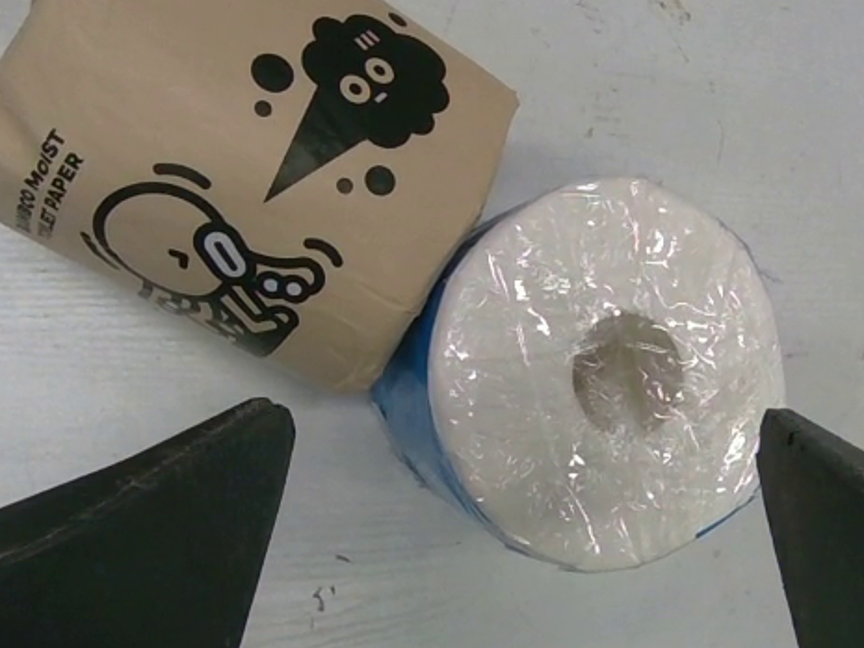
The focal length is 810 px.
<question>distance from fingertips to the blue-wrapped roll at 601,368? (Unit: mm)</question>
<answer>around 75 millimeters</answer>
